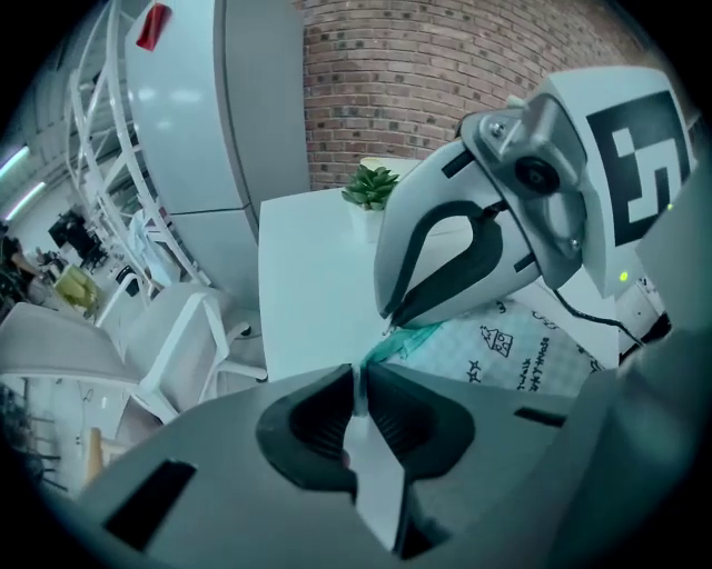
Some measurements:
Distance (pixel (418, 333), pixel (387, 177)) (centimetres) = 16.5
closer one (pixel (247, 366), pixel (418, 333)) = pixel (418, 333)
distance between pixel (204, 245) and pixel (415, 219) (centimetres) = 88.3
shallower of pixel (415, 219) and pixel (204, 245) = pixel (415, 219)
